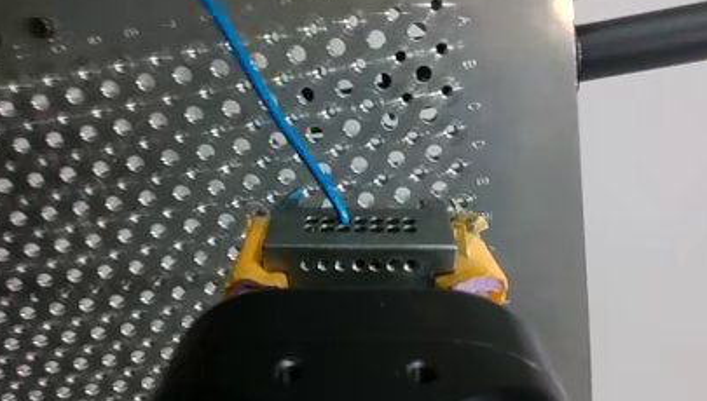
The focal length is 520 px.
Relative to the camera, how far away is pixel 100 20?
267mm

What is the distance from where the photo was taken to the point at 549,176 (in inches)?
11.57

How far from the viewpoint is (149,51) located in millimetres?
271

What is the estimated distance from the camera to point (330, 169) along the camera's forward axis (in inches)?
11.90

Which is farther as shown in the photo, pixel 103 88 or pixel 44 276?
pixel 44 276

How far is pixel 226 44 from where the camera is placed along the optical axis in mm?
270

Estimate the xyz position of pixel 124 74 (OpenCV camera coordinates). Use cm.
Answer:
(-11.8, -6.5, 27.5)

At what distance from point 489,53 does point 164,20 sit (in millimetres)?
166

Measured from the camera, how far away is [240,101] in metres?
0.283

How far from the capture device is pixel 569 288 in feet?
1.031

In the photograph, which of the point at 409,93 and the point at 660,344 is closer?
the point at 409,93

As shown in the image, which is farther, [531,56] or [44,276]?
[44,276]

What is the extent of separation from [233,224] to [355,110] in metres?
0.096

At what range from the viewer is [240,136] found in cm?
29.2

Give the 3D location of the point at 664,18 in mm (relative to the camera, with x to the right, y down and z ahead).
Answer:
(169, -99, 286)

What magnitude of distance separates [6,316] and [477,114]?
0.310 metres

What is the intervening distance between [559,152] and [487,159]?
39 mm

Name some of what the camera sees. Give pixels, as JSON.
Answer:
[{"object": "blue cable", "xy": [269, 100]}, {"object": "dark connector", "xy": [356, 250]}]
